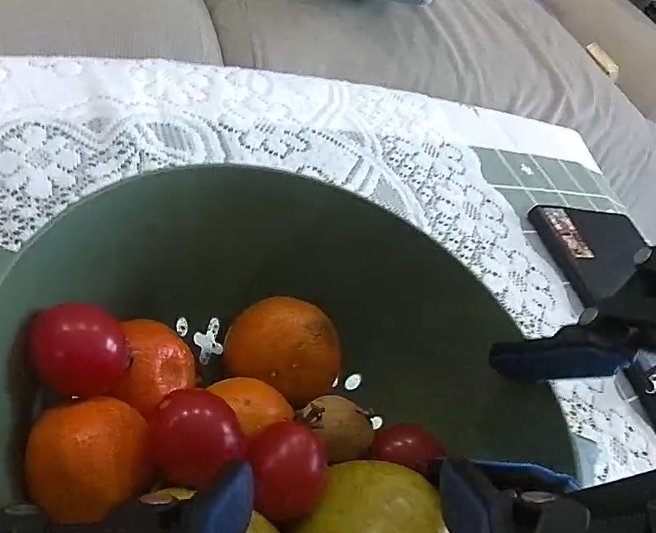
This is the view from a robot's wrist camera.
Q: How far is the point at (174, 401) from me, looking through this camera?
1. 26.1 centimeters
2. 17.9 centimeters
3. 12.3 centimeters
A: 2. 17.9 centimeters
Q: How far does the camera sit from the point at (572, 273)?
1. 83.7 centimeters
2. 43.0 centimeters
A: 2. 43.0 centimeters
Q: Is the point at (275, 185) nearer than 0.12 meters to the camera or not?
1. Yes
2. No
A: 2. No
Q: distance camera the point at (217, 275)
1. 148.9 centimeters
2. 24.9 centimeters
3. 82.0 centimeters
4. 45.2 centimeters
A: 2. 24.9 centimeters
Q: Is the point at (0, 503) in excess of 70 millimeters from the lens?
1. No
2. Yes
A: 2. Yes
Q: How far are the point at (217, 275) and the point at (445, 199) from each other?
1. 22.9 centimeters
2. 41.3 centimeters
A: 1. 22.9 centimeters
